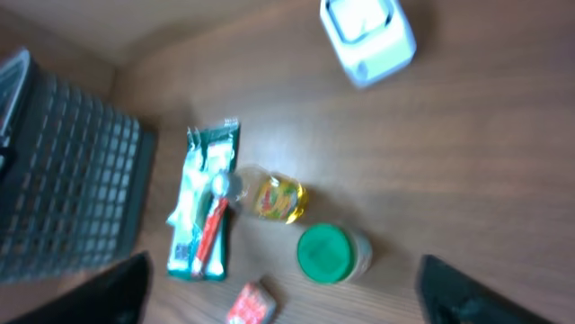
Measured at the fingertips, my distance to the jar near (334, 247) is 24 cm.
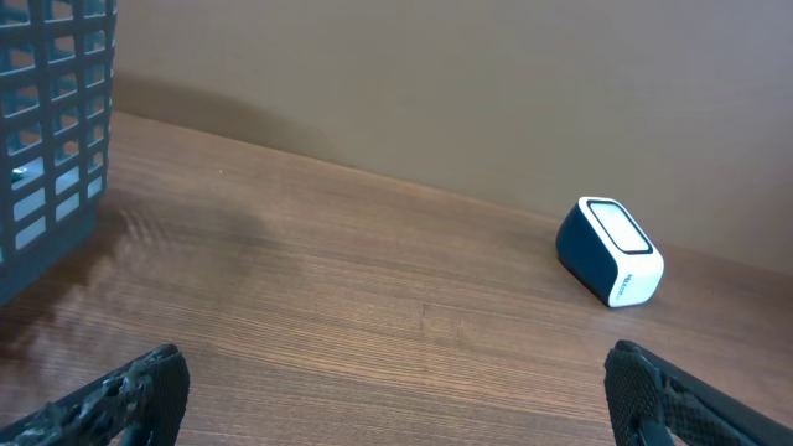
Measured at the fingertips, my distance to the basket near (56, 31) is 28 cm.
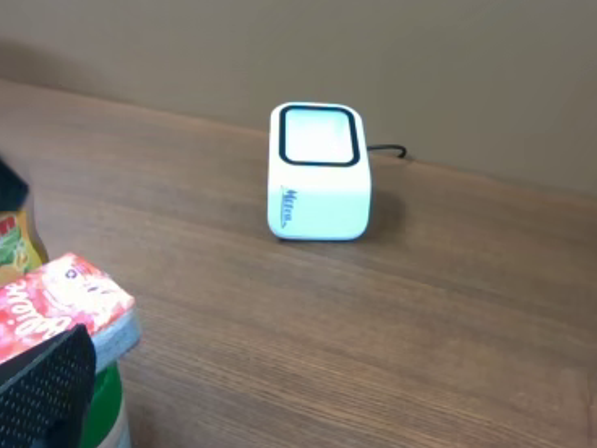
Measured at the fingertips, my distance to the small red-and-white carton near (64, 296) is 17 cm.
